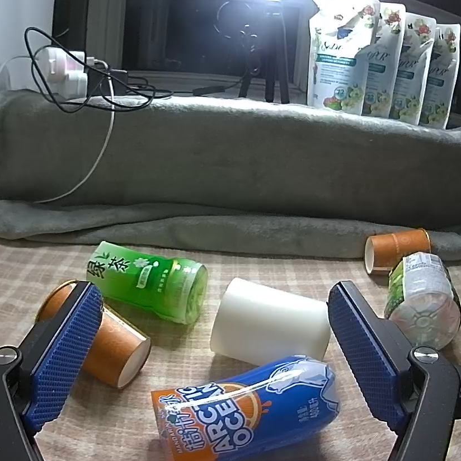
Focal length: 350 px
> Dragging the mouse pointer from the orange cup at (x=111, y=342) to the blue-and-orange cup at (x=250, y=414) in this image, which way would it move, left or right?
right
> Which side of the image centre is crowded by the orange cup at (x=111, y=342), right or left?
left
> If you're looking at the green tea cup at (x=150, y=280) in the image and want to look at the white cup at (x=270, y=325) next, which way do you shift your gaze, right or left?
right
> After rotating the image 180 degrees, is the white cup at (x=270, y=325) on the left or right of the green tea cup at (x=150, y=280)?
left
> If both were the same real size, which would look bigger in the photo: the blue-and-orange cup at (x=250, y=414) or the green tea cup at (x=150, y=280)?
the blue-and-orange cup
